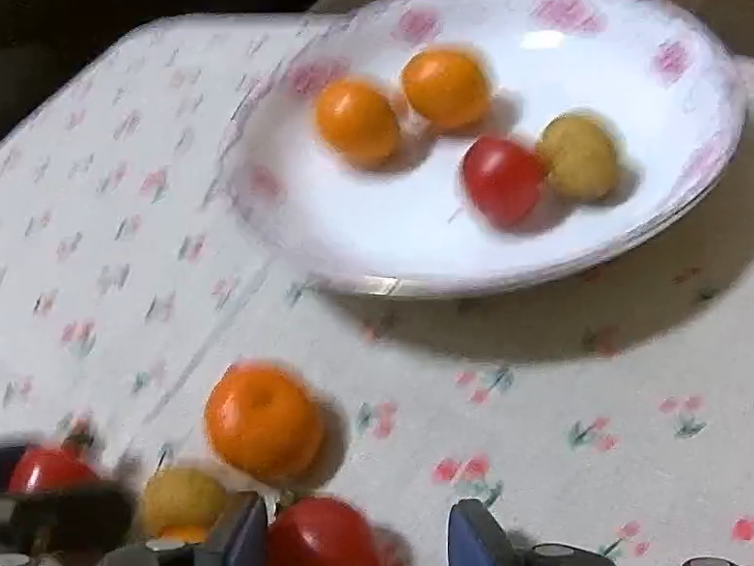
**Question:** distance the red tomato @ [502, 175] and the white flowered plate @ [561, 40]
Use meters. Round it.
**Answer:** 0.11 m.

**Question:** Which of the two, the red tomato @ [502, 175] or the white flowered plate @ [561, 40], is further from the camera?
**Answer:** The white flowered plate.

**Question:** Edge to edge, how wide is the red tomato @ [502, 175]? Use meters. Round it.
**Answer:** 0.03 m.

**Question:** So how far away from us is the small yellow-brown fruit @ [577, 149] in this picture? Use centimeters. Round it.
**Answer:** 21 cm.

